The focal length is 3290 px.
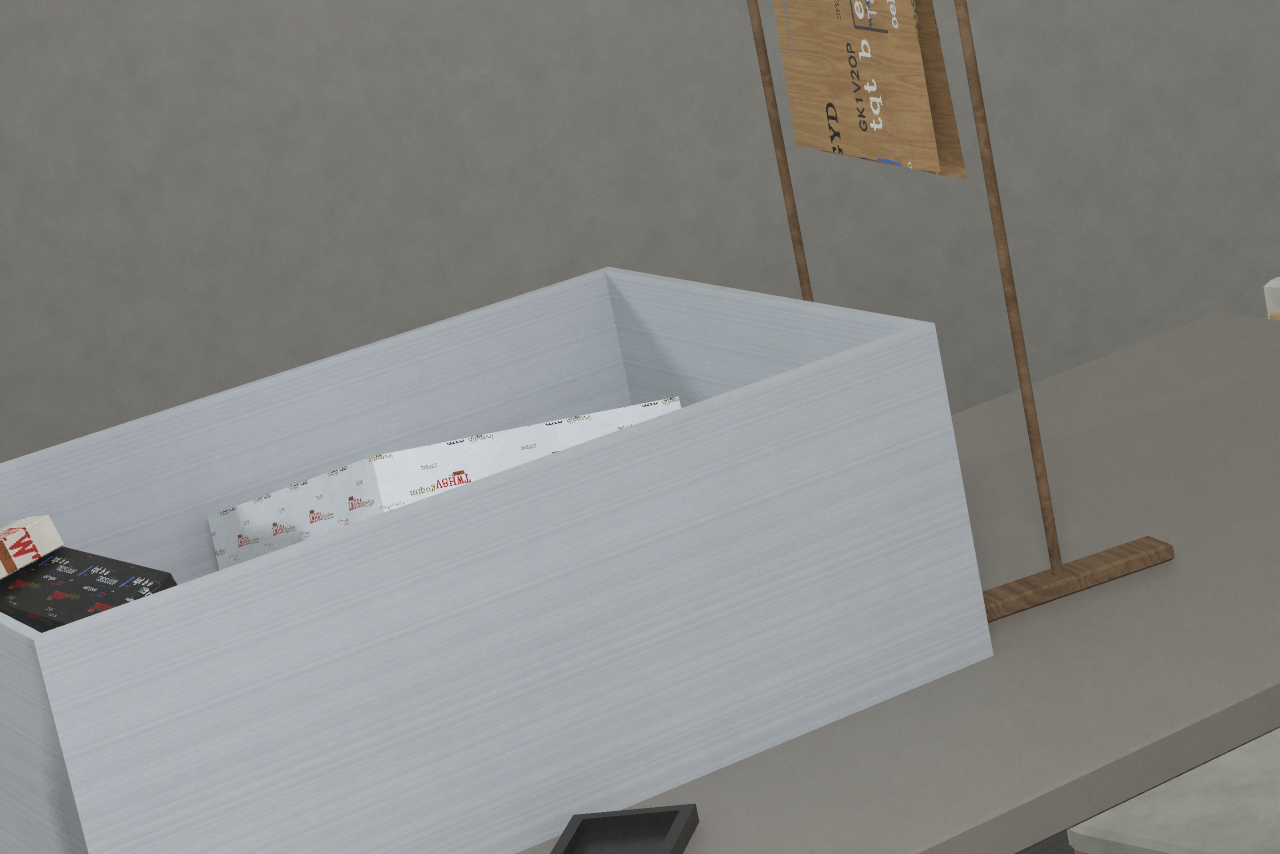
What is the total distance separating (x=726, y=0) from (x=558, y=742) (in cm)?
341.3

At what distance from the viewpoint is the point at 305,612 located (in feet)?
5.984

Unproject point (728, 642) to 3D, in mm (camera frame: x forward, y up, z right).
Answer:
(1971, -129, 53)

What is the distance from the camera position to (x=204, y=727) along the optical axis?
1801mm

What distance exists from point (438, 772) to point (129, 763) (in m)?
0.190

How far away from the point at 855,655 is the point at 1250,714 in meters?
0.245

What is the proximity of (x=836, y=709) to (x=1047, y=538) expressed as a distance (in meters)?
0.225

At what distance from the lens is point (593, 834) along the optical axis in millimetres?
1911

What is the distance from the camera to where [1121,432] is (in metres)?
2.485

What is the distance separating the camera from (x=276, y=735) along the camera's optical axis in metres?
1.825

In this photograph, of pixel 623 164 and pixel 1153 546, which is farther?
pixel 623 164

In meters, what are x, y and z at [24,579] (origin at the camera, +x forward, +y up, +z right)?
(2.033, -0.094, -0.381)

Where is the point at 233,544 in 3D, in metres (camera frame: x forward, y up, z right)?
(2.167, -0.078, -0.268)

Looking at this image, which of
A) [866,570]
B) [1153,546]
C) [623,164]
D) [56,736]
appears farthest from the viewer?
[623,164]

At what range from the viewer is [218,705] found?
1804 millimetres

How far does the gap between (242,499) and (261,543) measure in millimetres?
111

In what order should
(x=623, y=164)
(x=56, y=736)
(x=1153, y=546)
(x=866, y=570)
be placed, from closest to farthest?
(x=56, y=736) < (x=866, y=570) < (x=1153, y=546) < (x=623, y=164)

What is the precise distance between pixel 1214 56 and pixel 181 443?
329.4 centimetres

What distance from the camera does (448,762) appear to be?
6.178 feet

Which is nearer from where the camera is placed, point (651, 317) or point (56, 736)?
point (56, 736)

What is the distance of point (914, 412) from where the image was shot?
202.0 centimetres

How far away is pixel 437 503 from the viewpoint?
1858 millimetres

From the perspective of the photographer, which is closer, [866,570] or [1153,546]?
[866,570]
